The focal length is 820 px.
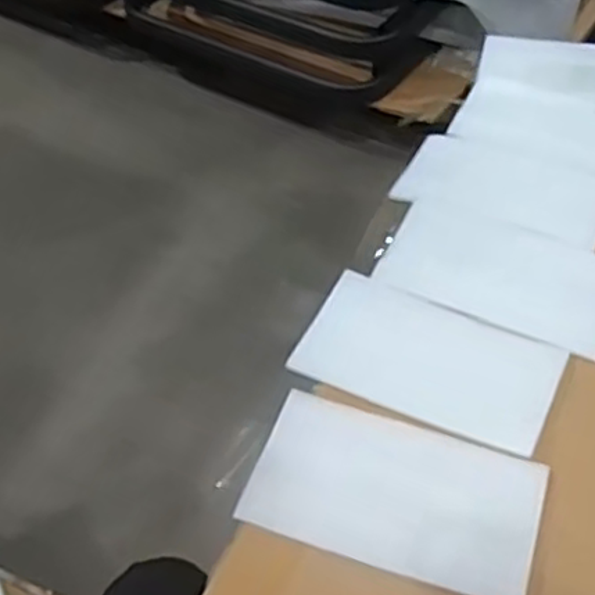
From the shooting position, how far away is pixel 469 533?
1.311 feet

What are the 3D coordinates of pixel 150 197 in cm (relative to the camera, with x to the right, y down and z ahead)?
(-24.7, -16.9, 140.0)

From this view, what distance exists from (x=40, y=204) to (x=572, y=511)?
116.8cm

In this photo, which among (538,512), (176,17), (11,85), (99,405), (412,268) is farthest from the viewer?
(11,85)

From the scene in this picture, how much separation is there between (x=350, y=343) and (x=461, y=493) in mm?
112

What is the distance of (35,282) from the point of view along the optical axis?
51.23 inches

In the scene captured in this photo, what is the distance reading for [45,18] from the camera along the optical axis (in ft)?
5.696

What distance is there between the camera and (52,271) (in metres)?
1.319

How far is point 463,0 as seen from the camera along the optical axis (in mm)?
1323

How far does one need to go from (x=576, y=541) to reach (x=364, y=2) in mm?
1222

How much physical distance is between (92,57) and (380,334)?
146.7cm

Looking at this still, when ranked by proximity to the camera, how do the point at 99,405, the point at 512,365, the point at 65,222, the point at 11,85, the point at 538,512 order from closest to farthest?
the point at 538,512 → the point at 512,365 → the point at 99,405 → the point at 65,222 → the point at 11,85

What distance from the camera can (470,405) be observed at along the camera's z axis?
45.6 cm

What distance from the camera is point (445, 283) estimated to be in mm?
514

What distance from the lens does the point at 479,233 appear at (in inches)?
21.30

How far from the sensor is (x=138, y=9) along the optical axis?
1589 mm

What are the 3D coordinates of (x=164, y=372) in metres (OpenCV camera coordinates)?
(-0.187, 0.106, 1.187)

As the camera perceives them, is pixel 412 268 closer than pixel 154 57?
Yes

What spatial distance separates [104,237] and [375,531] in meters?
1.038

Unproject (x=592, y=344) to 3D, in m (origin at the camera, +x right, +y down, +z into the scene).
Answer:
(0.173, 0.028, 0.475)

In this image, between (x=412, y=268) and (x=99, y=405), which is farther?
(x=99, y=405)

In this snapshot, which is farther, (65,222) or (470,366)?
(65,222)

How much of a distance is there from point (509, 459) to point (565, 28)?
3.736 ft
